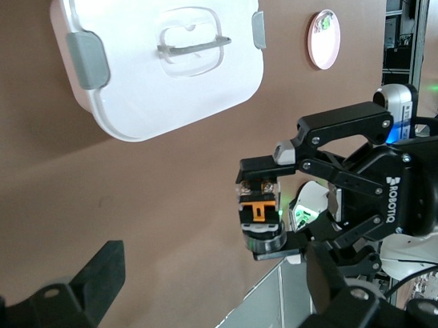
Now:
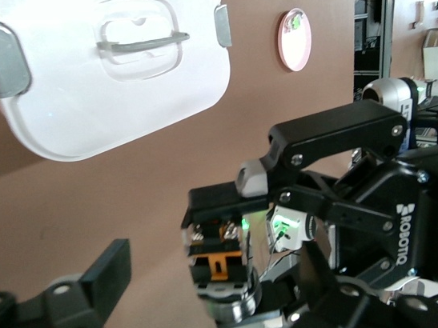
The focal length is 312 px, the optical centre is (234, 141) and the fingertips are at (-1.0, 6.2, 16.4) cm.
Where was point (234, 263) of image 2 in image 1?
[269, 209]
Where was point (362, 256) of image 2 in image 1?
[360, 213]
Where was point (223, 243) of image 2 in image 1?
[263, 195]
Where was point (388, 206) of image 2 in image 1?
[380, 177]
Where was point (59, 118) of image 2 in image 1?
[128, 106]
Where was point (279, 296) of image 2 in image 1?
[299, 241]
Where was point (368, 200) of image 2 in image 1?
[366, 172]
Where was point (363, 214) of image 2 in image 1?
[361, 181]
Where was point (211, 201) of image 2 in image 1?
[256, 166]
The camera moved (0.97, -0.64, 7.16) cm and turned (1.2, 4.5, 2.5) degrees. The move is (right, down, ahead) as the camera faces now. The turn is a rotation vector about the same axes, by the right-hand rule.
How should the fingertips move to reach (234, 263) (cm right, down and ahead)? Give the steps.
Match in image 1: (269, 209)
Lens distortion: small
Without the rotation = (269, 209) rotated by (-1.2, -4.5, -2.5) degrees = (248, 214)
Shift in y = 214 − 263 = -49 px
Pixels from centre = 214 − 141 = 73 px
Depth = (focal length × move down − pixels from centre × move ahead) / shift = (312 × (-0.64) − 73 × 7.16) / (-49) = (-199.68 − 522.68) / (-49) = -722.36 / (-49) = 14.7 cm
Right of the camera = (x − centre x) × depth / focal length = (234 − 234) × 14.7 / 312 = 0.0 cm
Down from the camera = (y − centre y) × depth / focal length = (263 − 141) × 14.7 / 312 = 5.7 cm
From the fingertips = (right, down, depth) − fingertips = (0.0, 5.7, 14.7) − (-1.0, 6.2, 16.4) = (1.0, -0.5, -1.7) cm
Between the fingers? yes
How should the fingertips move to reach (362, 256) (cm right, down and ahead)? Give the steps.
Match in image 1: (360, 213)
Lens distortion: small
Without the rotation = (360, 213) rotated by (-1.2, -4.5, -2.5) degrees = (336, 213)
Shift in y = 213 − 256 = -43 px
Pixels from centre = 213 − 141 = 72 px
Depth = (focal length × move down − pixels from centre × move ahead) / shift = (312 × (-0.64) − 72 × 7.16) / (-43) = (-199.68 − 515.52) / (-43) = -715.2 / (-43) = 16.6 cm
Right of the camera = (x − centre x) × depth / focal length = (362 − 234) × 16.6 / 312 = 6.8 cm
Down from the camera = (y − centre y) × depth / focal length = (256 − 141) × 16.6 / 312 = 6.1 cm
From the fingertips = (right, down, depth) − fingertips = (6.8, 6.1, 16.6) − (-1.0, 6.2, 16.4) = (7.8, -0.1, 0.2) cm
Between the fingers? no
